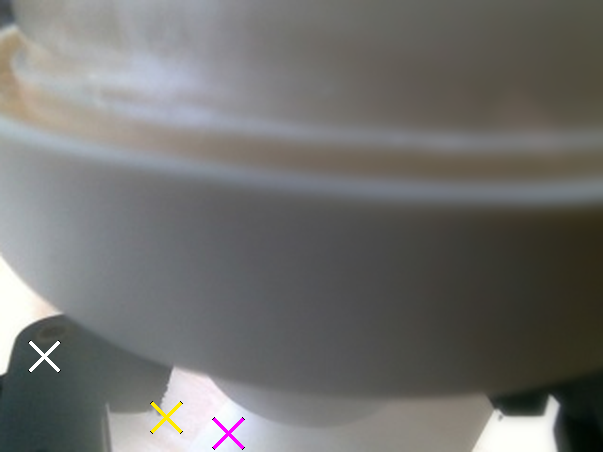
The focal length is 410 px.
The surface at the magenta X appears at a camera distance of 7.5 in.
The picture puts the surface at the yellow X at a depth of 8.1 in.
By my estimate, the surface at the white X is 2.4 in from the camera.
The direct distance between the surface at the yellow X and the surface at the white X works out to 6.6 in.
